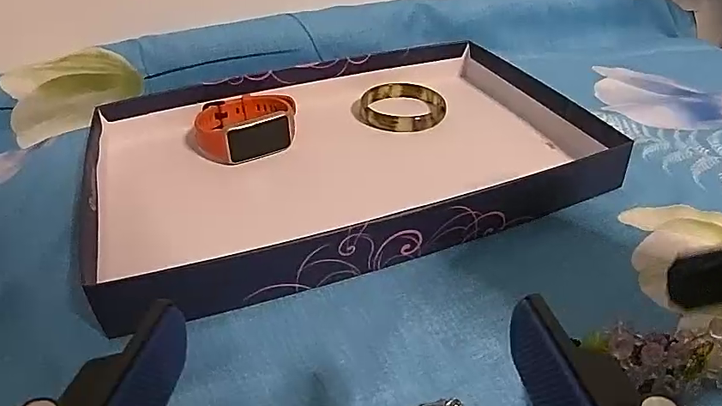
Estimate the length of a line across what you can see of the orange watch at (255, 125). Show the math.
Physical size ≈ 6.3 cm
Edge pixels: (196, 139), (294, 117)
Size in the image = √((294 - 196)² + (139 - 117)²) = 100 px
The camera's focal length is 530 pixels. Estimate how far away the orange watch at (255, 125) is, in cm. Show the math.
Distance = focal length · physical size / size in the image = 530 · 6.3 / 100 = 33.4 cm
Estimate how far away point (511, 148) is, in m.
0.335
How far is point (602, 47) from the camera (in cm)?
50.2
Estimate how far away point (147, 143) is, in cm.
34.6
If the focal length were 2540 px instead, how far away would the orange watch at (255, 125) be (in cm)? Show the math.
Distance = focal length · physical size / size in the image = 2540 · 6.3 / 100 = 160.0 cm
